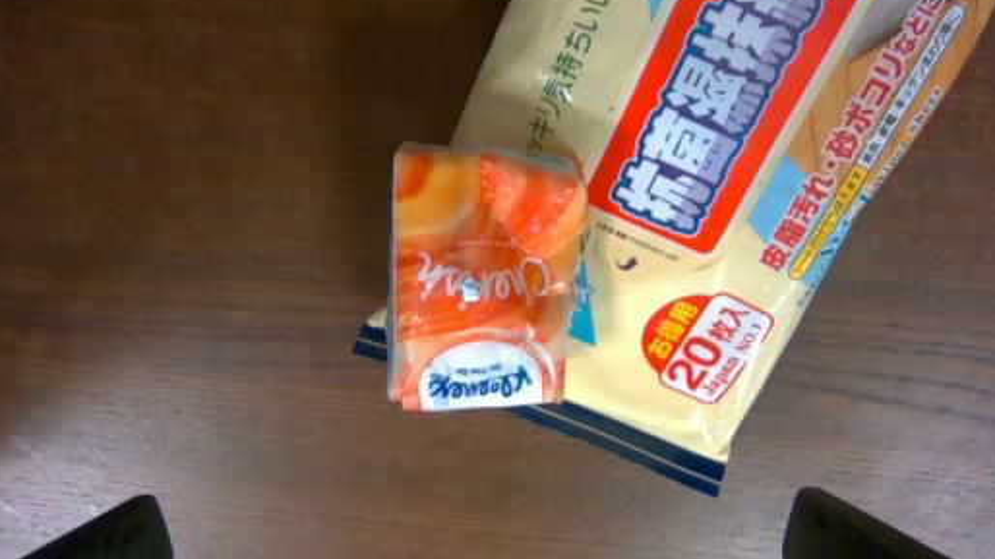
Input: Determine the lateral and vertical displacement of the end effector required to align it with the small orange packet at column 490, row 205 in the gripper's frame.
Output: Right by 0.3 cm, up by 2.2 cm.
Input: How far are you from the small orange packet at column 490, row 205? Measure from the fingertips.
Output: Approximately 9.4 cm.
